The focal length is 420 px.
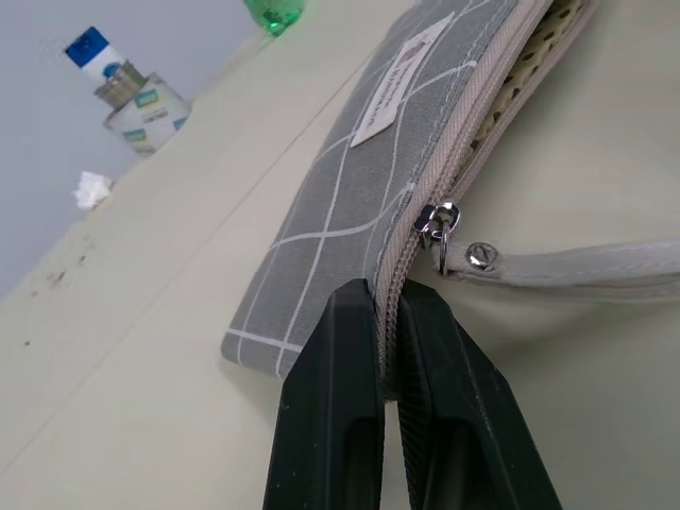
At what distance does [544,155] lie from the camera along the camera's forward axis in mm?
126

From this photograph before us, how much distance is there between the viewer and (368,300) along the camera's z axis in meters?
0.078

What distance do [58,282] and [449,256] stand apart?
0.456 meters

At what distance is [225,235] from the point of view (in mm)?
258

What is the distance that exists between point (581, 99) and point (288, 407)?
130mm

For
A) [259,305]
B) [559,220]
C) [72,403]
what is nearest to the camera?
[559,220]

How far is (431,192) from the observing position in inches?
3.66

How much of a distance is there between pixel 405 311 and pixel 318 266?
6.1 centimetres

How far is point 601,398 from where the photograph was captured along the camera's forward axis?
0.084 metres

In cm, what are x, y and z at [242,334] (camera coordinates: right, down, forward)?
(-3.6, 2.9, 15.7)

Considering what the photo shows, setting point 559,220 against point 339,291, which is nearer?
point 339,291

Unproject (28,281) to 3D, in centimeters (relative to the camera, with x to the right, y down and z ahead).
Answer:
(-39.6, 3.0, 52.7)

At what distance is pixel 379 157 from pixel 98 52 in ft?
1.571

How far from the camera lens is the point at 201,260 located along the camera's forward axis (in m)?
0.255

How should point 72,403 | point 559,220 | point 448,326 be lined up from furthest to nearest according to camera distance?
1. point 72,403
2. point 559,220
3. point 448,326

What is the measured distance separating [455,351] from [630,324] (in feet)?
0.146

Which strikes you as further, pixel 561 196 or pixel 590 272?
pixel 561 196

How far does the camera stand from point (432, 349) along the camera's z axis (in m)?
0.069

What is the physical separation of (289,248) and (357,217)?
0.125 feet

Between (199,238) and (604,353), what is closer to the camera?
(604,353)

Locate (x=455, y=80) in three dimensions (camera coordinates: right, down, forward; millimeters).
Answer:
(30, -46, 109)

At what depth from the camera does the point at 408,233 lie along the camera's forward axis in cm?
8.8

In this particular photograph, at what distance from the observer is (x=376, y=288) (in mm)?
83
